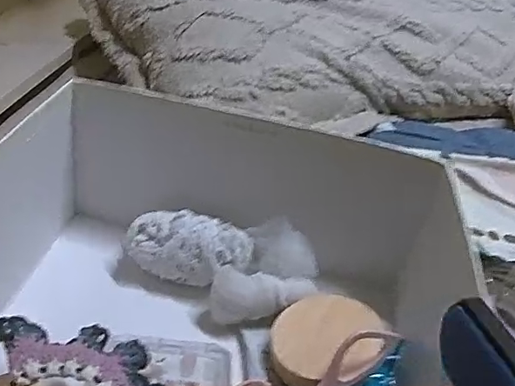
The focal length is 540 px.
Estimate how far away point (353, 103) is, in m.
0.593
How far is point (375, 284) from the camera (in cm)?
37.7
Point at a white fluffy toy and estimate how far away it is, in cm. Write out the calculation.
Position in the image: (259, 271)
Edges: (132, 260), (314, 277)
Size in the image = √((314 - 132)² + (277 - 260)²) = 183 px
Real size ≈ 12.2 cm
Distance = focal length × real size / size in the image = 540 × 12.2 / 183 = 36.0 cm
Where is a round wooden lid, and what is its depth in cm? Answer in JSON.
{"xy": [307, 330], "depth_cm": 30.1}
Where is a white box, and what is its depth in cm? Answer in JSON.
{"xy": [23, 229], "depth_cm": 32.8}
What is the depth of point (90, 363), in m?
0.240
